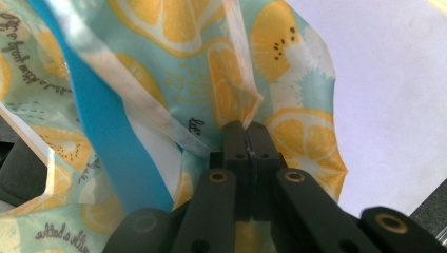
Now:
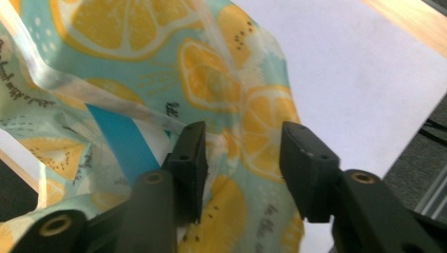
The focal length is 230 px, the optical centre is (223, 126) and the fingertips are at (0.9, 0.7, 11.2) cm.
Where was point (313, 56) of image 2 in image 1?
[353, 59]
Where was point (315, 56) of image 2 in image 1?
[356, 59]
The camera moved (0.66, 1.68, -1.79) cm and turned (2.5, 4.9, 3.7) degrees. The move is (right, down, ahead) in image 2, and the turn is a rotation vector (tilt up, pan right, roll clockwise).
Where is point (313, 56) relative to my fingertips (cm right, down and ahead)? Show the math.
Same point in image 1: (353, 59)
Lens distortion: small
Corrected for the turn = (353, 59) rotated by (-2.5, -4.9, -3.7) degrees = (323, 65)
Parallax in x = 323 - 313 = 10 px
Pixels from centre = 323 - 223 = 100 px
Depth = (focal length × move right - pixels from centre × move ahead) / parallax = (230 × 0.66 - 100 × (-1.79)) / 10 = (151.8 - (-179)) / 10 = 330.8 / 10 = 33.1 cm
Right of the camera ≈ 13.1 cm
Down from the camera ≈ -10.1 cm
Offset = (right, down, depth) - fingertips = (13.1, -10.1, 33.1) - (0.9, 0.7, 11.2) = (12.2, -10.8, 21.9) cm
Between the fingers? no
